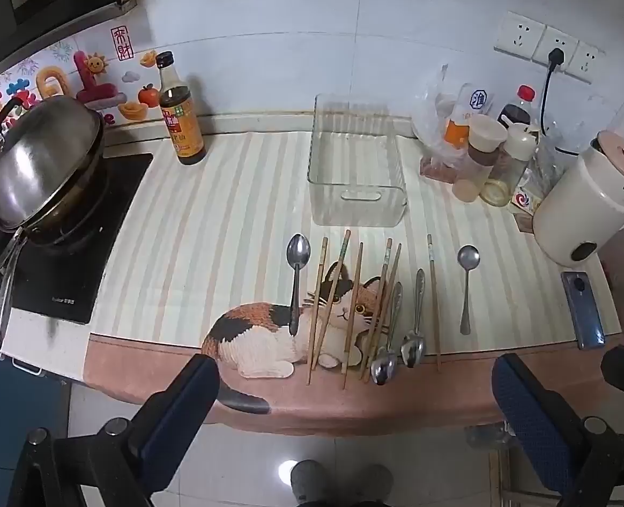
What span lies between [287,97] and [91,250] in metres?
0.489

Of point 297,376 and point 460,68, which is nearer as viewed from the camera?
point 297,376

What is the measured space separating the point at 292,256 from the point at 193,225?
7.64 inches

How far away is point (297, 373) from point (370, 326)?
124 mm

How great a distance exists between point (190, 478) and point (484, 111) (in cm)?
144.3

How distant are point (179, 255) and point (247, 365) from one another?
8.74 inches

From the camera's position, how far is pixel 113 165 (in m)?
0.651

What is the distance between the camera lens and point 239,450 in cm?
102.0

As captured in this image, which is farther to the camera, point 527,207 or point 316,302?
point 527,207

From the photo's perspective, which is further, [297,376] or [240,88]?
[240,88]

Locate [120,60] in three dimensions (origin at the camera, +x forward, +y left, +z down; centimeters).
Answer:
(51.4, 41.4, -39.4)

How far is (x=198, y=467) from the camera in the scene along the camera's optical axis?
38.79 inches

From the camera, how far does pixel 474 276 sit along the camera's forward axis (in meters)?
0.493

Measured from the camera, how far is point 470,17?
1.367 feet

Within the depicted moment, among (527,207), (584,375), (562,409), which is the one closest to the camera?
(562,409)

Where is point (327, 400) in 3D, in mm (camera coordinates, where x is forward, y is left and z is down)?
(404, -16, 193)

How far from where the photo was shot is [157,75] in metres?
0.560

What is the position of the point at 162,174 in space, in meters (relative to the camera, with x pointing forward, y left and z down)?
(0.628, 0.317, -0.163)

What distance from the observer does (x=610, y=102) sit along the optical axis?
463mm

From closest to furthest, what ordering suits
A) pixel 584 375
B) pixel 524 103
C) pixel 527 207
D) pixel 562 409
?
pixel 562 409 < pixel 584 375 < pixel 524 103 < pixel 527 207

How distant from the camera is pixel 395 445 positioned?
1.010 meters

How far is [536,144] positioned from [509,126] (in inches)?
2.26

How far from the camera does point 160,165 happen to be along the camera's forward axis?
642 mm
